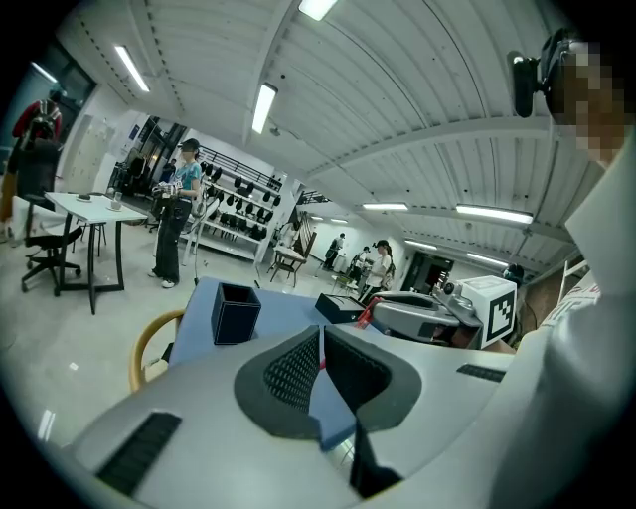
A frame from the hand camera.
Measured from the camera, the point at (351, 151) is 241 cm away.
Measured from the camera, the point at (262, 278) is 284 cm away.
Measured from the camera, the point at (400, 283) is 457 cm away.
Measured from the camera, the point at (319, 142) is 248 cm away.
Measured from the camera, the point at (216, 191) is 270 cm away.
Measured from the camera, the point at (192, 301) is 35 cm away.
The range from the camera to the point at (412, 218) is 388 cm.
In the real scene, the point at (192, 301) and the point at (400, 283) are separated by 530 cm, point to point.
